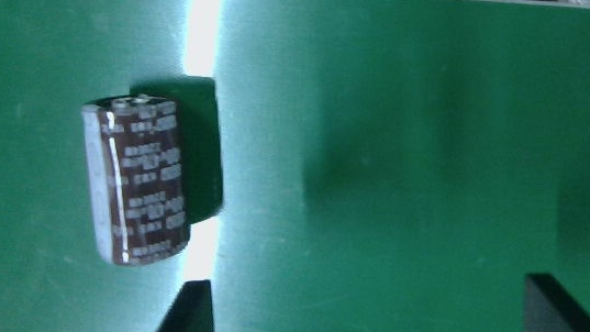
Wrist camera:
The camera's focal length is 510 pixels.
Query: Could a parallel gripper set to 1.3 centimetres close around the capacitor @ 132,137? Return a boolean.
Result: False
